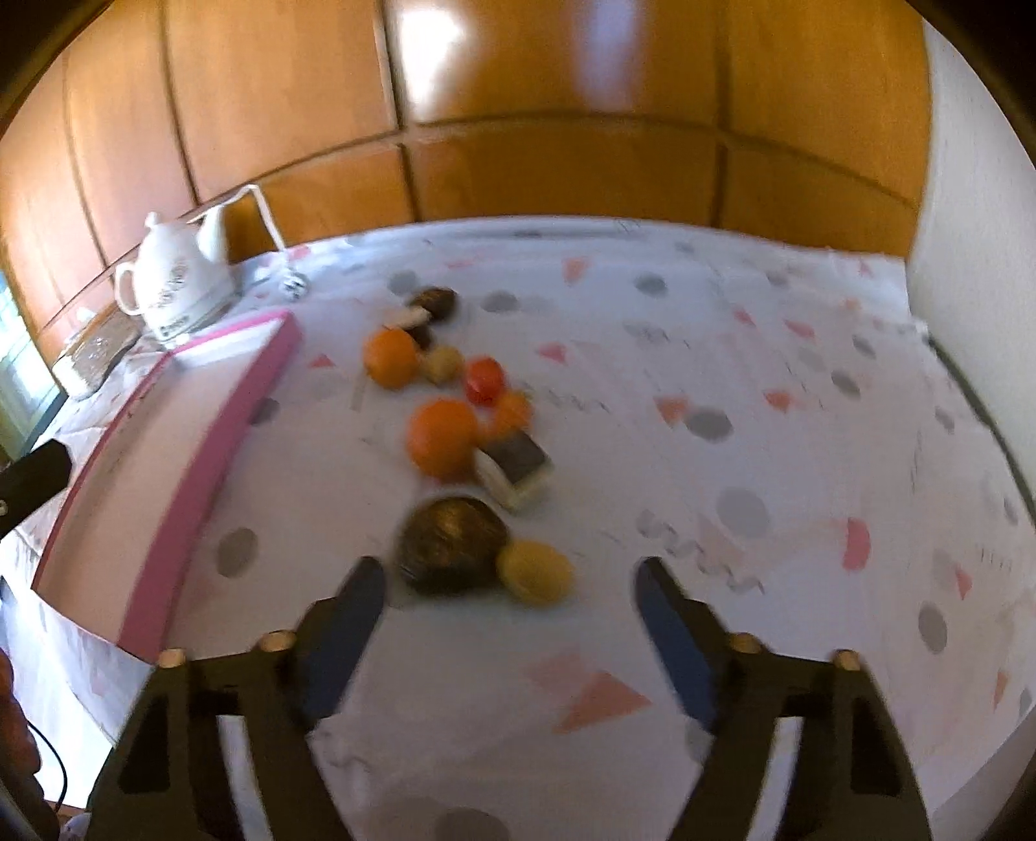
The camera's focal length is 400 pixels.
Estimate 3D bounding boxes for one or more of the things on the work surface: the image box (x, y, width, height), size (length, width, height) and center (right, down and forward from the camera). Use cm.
small yellow-brown ball: [497, 540, 77, 67]; [2.8, 2.1, 1.8]; [0.7, 6.2, 14.7] cm
dark brown round object: [395, 497, 115, 98]; [4.5, 3.6, 2.2]; [-2.6, 5.4, 15.5] cm
small dark brown object: [475, 430, 77, 82]; [2.4, 2.4, 2.9]; [-0.2, 2.4, 18.0] cm
orange fruit: [406, 399, 73, 83]; [3.5, 2.6, 3.0]; [-3.6, 1.2, 19.5] cm

